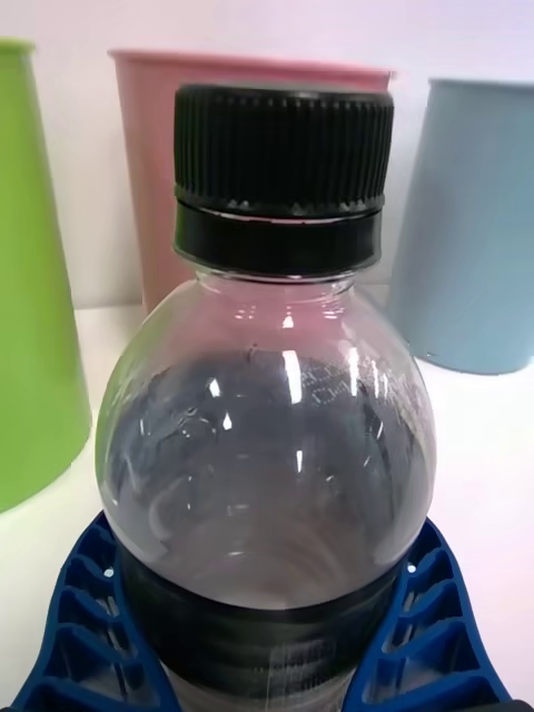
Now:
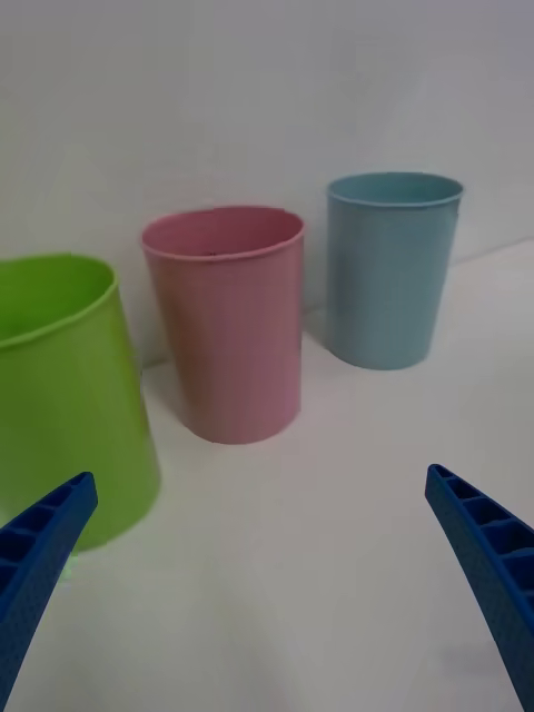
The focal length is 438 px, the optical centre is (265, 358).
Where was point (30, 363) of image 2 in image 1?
out of view
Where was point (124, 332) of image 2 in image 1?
[15, 154]
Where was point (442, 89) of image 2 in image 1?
out of view
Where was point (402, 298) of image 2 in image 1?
[517, 261]
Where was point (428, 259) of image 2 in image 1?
out of view
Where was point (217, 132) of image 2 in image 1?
out of view
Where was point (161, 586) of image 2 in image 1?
out of view
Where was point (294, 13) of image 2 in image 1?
out of view
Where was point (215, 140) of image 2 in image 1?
out of view
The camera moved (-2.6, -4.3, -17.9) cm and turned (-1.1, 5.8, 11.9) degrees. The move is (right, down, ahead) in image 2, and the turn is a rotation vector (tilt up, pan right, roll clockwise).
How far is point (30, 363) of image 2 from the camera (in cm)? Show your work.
In image 1: out of view, so can't triangulate
Depth by eye ≈ 27.9 cm
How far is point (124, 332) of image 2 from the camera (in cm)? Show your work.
In image 1: (15, 154)
Lens distortion: small
Without the rotation = (15, 154) rotated by (1.1, -5.8, -11.9) degrees = (-92, 194)
Disparity in x = -92 − 124 = -216 px
Pixels from centre = -92 − 265 = -357 px
Depth = (focal length × move right − pixels from centre × move ahead) / disparity = (438 × (-2.6) − (-357) × (-17.9)) / (-216) = (-1138.8 − 6390.3) / (-216) = -7529.1 / (-216) = 34.9 cm
